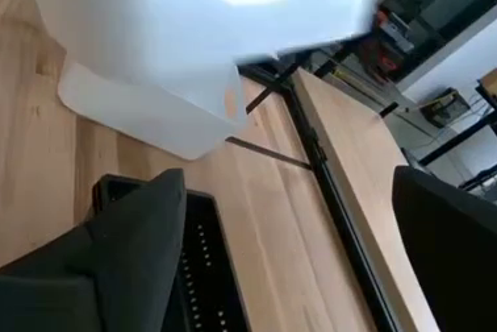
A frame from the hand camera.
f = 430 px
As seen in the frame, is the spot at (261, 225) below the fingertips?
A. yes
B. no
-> A
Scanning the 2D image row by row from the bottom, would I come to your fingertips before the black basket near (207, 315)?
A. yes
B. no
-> B
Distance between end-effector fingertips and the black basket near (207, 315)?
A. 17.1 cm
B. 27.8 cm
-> B
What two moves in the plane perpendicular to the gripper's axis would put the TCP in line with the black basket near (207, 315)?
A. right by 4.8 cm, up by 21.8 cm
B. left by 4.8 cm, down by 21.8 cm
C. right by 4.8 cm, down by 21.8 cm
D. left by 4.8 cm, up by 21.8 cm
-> B
